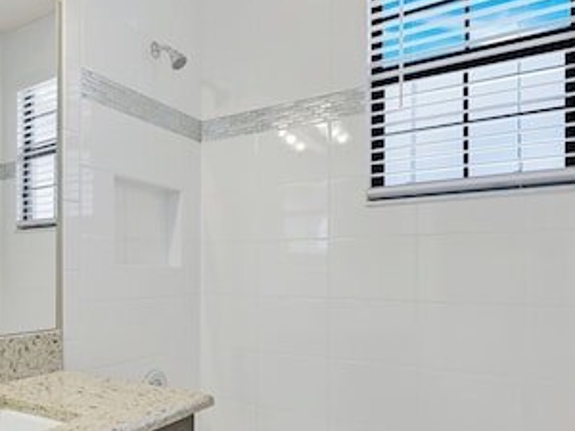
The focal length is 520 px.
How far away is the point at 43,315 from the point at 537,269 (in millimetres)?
1553

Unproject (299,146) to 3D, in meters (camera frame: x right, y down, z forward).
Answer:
(0.03, -0.26, 2.17)

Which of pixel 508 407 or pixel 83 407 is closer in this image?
pixel 83 407

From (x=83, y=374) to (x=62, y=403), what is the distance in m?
0.41

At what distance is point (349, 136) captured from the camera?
6.86 ft

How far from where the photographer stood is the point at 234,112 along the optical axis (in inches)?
91.5

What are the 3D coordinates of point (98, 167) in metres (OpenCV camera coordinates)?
(-0.66, -0.17, 1.74)

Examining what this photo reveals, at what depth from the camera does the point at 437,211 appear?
1.96 m

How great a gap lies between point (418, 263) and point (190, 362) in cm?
102

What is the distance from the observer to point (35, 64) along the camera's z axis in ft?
5.01

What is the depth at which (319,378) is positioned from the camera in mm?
2069

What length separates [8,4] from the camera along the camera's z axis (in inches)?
57.6

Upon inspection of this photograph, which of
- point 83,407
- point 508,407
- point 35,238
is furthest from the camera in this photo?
point 508,407

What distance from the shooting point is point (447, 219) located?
1.94 m

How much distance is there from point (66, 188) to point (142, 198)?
0.49 m

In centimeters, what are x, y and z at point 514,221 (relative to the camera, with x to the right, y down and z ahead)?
(69, 3, 187)

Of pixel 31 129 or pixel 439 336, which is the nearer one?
pixel 31 129

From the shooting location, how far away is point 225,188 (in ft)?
7.59

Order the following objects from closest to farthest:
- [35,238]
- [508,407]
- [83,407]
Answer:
[83,407] < [35,238] < [508,407]

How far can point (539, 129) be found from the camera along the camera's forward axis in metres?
1.89

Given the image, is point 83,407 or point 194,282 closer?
point 83,407

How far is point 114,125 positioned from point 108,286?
58 centimetres
